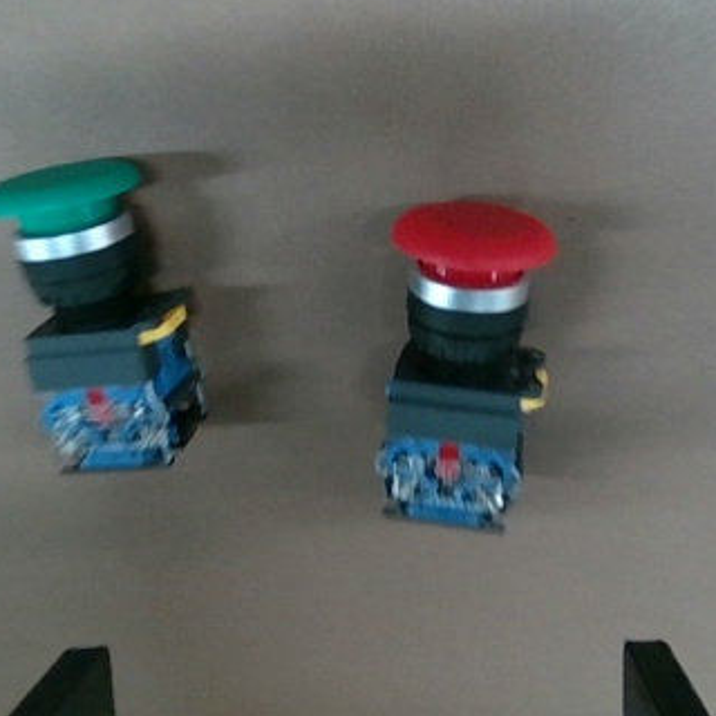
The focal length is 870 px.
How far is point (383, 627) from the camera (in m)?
0.279
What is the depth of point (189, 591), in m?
0.284
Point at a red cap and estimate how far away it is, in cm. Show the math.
Position in the image: (468, 245)
Edges: (397, 245), (556, 245)
Size in pixels = 556 - 397 = 159 px
True size ≈ 3.8 cm
Distance = focal length * true size / size in pixels = 870 * 3.8 / 159 = 20.8 cm
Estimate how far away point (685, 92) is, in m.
0.209
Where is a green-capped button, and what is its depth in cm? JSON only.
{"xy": [59, 200], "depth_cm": 20.9}
